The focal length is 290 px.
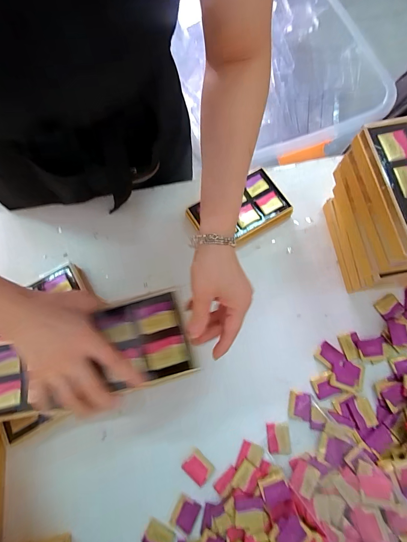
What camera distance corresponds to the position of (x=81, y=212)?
0.55m

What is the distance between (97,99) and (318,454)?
54.2 cm

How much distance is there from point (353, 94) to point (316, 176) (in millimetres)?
362

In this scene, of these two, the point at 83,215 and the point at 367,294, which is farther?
the point at 83,215

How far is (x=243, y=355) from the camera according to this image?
0.49 m

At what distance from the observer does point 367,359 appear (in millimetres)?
466

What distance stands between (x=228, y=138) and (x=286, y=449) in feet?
1.43

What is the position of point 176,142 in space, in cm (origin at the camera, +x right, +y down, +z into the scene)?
(-5.1, -24.1, 54.4)

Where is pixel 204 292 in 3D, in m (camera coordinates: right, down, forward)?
(0.001, 0.024, 0.315)

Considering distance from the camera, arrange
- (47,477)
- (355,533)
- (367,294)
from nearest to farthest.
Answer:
(355,533) < (47,477) < (367,294)

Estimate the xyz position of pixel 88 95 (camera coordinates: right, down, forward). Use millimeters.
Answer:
(-120, -182, 301)

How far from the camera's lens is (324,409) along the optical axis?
0.44 meters

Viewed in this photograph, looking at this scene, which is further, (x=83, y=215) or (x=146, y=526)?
(x=83, y=215)

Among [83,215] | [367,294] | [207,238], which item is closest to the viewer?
[207,238]

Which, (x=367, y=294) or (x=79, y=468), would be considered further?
(x=367, y=294)

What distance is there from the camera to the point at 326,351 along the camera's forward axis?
1.546ft

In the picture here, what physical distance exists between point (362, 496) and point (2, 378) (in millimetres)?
524

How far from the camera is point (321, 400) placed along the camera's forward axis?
0.45 metres

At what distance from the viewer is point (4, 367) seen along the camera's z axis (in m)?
0.41

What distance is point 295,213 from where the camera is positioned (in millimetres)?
557

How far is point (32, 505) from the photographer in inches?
16.53

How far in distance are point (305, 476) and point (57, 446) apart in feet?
1.20

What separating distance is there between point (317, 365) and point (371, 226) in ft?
0.76
